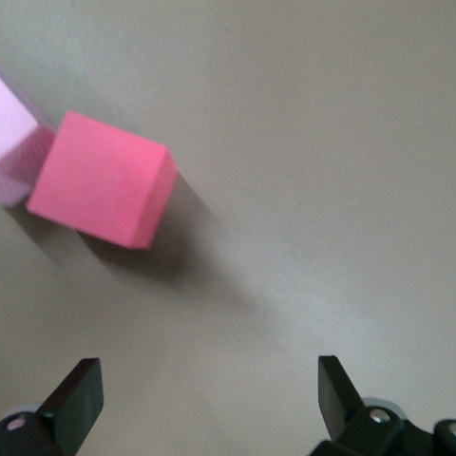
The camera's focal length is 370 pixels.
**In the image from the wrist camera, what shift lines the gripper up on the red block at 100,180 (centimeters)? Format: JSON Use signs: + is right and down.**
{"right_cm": -6.1, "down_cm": -8.1}

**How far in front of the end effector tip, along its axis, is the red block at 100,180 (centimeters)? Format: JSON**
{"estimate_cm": 4.4}

